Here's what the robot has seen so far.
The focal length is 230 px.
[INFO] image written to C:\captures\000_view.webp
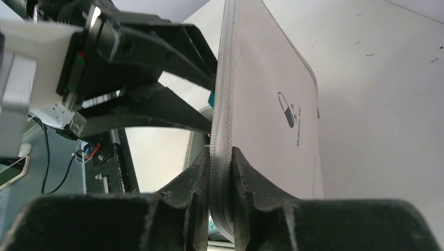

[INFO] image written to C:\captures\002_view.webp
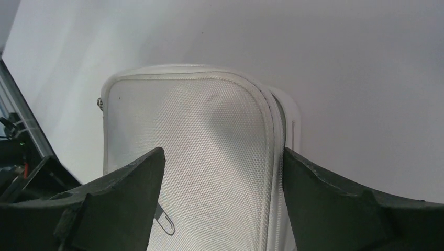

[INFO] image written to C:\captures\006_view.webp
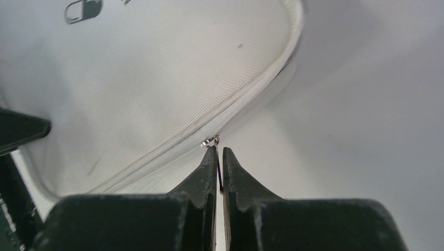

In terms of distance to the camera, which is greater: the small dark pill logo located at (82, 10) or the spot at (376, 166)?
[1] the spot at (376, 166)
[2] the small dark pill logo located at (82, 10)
[1]
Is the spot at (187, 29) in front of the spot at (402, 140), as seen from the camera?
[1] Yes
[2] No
[1]
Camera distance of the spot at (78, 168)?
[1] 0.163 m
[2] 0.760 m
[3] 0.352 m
[1]
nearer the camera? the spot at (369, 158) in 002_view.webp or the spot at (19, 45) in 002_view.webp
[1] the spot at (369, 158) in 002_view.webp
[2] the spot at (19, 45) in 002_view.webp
[1]
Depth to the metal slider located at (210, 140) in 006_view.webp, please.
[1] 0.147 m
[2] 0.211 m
[1]
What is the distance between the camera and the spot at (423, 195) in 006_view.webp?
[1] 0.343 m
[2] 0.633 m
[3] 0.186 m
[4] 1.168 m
[3]
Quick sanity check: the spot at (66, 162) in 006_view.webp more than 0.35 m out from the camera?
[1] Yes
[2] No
[2]
